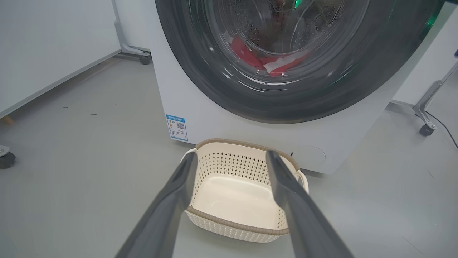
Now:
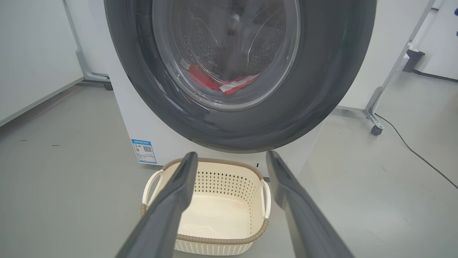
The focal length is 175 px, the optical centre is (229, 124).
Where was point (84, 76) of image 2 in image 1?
[121, 49]
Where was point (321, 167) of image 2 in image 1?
[360, 164]
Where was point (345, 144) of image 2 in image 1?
[389, 142]
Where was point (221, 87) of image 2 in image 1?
[265, 65]
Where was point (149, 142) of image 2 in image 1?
[182, 119]
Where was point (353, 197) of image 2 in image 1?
[393, 201]
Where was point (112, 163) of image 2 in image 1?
[145, 136]
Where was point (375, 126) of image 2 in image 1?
[425, 125]
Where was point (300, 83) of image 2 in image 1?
[364, 66]
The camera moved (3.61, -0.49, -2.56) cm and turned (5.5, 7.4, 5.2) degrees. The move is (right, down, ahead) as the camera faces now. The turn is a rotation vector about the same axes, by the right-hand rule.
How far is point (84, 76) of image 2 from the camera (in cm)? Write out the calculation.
Same point in image 1: (121, 49)
Lens distortion: too large to triangulate
Estimated depth ≈ 85.3 cm
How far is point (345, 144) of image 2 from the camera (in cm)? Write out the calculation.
Same point in image 1: (389, 142)
Lens distortion: too large to triangulate
Estimated depth ≈ 78.5 cm
